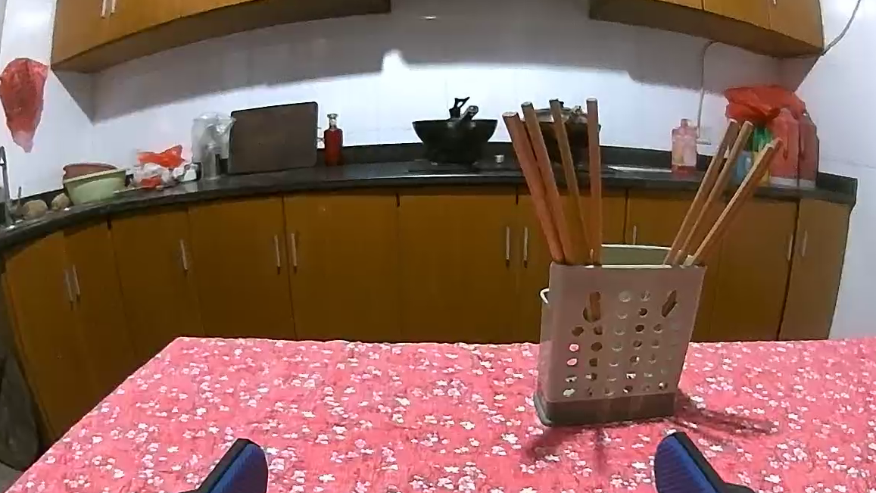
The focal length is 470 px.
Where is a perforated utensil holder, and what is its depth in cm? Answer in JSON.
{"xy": [620, 321], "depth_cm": 35.6}
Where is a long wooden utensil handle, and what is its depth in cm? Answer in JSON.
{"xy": [759, 170], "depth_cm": 28.7}
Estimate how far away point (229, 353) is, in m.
0.504
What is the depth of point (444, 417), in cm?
40.0
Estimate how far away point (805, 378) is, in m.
0.438
